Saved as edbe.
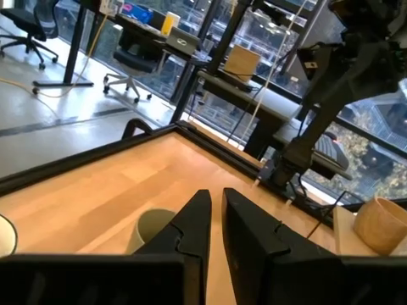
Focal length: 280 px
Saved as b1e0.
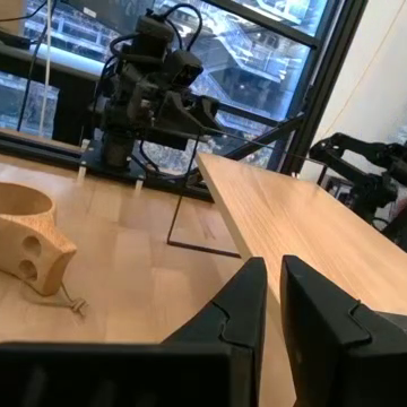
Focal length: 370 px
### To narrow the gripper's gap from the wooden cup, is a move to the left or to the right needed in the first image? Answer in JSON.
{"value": "right"}

